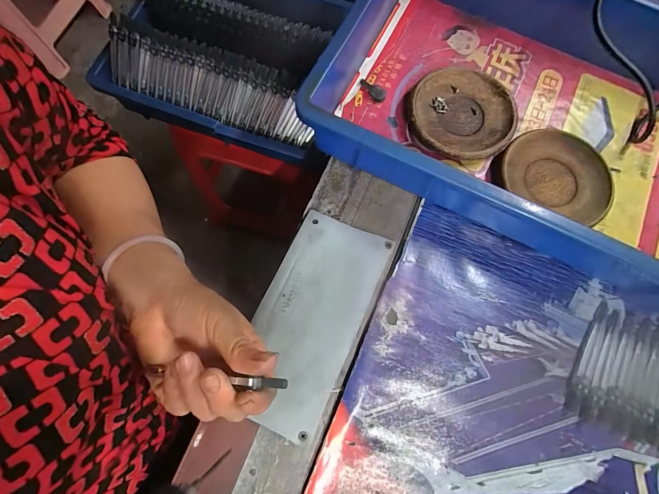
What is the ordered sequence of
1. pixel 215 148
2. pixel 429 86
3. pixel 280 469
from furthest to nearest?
pixel 215 148 > pixel 429 86 > pixel 280 469

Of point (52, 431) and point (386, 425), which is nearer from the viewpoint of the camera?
point (52, 431)

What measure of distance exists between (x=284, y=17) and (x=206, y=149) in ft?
0.855

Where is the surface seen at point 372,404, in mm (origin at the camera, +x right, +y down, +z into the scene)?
(40, 143, 293)

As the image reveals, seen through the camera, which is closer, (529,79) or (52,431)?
(52,431)

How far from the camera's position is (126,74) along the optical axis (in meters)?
0.491

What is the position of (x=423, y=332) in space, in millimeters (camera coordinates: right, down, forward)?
(91, 83, 311)

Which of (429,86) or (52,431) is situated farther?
(429,86)

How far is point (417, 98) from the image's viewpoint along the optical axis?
348 mm

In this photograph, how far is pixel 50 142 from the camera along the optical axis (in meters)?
0.242

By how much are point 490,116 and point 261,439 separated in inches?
15.82

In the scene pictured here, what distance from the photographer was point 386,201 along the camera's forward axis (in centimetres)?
34.3

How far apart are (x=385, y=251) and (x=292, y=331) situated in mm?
120

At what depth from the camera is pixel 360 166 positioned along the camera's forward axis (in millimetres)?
334

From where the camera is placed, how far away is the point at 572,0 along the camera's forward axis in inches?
13.49

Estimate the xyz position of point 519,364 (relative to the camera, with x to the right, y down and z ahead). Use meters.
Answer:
(0.182, 0.113, 0.307)

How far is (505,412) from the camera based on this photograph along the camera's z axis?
0.970 feet

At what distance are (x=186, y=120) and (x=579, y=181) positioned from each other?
509 mm

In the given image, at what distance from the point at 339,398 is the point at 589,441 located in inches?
9.01

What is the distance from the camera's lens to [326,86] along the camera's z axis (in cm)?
36.6

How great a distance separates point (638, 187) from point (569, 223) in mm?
172

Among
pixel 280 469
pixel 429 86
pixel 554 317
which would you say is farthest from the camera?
pixel 429 86

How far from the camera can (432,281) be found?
32.5 cm
